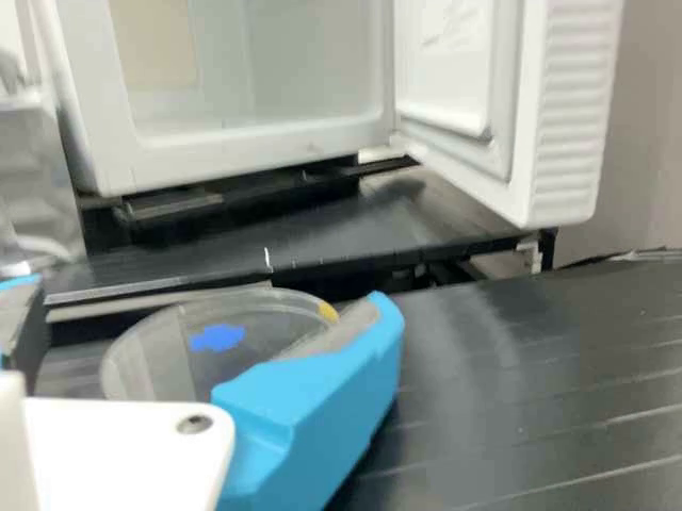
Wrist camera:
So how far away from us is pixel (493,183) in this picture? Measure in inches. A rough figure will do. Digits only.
11
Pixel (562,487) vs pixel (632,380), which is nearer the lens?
pixel (562,487)
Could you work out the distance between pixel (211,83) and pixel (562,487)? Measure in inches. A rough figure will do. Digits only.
27
